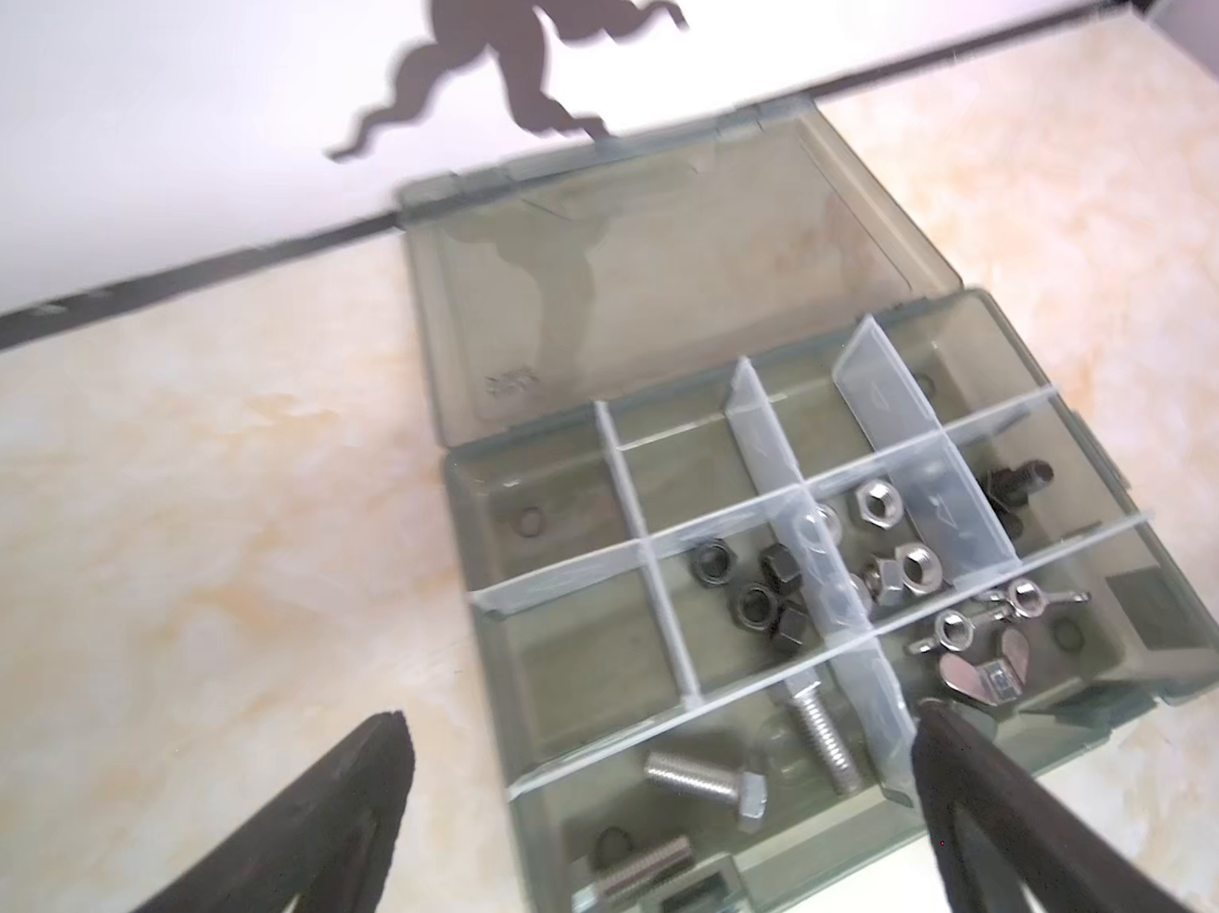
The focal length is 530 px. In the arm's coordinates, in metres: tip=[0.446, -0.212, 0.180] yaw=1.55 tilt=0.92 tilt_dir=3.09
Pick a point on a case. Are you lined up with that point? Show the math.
Case: at (1173, 648)
Spot straight below the gripper: (641, 735)
Gap right in the image: about 0.243 m
Gap up in the image: about 0.029 m
Image right, in the arm's axes = (cos(yaw), sin(yaw)) = (cos(1.55), sin(1.55)) = (0.021, 1.000)
Image up, in the arm's axes = (-sin(yaw), cos(yaw)) = (-1.000, 0.021)
Move = gap right * image right + gap up * image up = 0.243 * (0.021, 1.000) + 0.029 * (-1.000, 0.021) = (-0.024, 0.244) m
Target = tip + move = (0.446, -0.212) + (-0.024, 0.244) = (0.422, 0.032) m
Length of the move = sqrt((-0.024)^2 + 0.244^2) = 0.245 m
Lined up (within 0.02 m)? 0.245 >= 0.02, so no
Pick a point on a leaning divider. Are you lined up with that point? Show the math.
Leaning divider: at (875, 712)
Spot straight below the gripper: (641, 735)
Gap right in the image: about 0.098 m
Gap up in the image: about 0.006 m
Image right, in the arm's axes = (cos(yaw), sin(yaw)) = (cos(1.55), sin(1.55)) = (0.021, 1.000)
Image up, in the arm's axes = (-sin(yaw), cos(yaw)) = (-1.000, 0.021)
Move = gap right * image right + gap up * image up = 0.098 * (0.021, 1.000) + 0.006 * (-1.000, 0.021) = (-0.004, 0.098) m
Target = tip + move = (0.446, -0.212) + (-0.004, 0.098) = (0.442, -0.114) m
Length of the move = sqrt((-0.004)^2 + 0.098^2) = 0.098 m
Lined up (within 0.02 m)? 0.098 >= 0.02, so no
